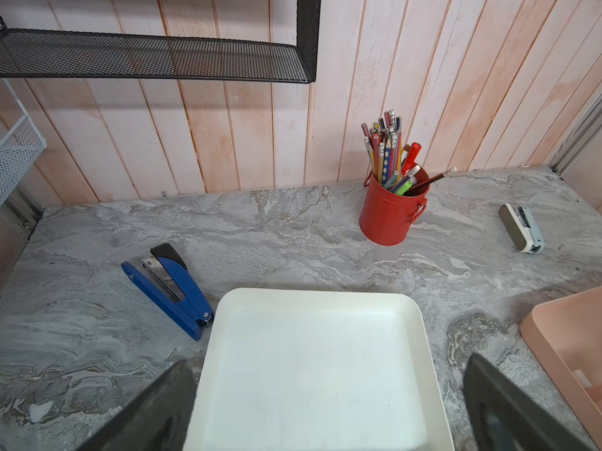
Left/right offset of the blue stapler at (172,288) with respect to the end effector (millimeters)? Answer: Left by 211 mm
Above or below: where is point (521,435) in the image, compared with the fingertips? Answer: Below
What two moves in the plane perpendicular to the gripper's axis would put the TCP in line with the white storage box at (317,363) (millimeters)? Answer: Left by 14 mm; down by 229 mm
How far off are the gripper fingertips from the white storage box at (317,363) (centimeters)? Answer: 28 cm
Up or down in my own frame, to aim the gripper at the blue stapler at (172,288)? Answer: Down
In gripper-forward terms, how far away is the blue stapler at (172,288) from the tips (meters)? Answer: 0.23 m
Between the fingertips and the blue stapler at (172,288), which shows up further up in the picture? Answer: The blue stapler at (172,288)
